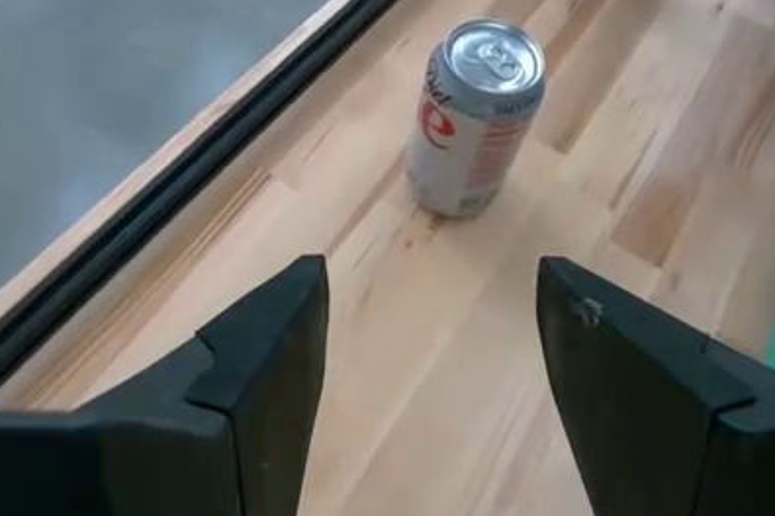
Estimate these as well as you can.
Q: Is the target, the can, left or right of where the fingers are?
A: Right
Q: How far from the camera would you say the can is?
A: 0.326 metres
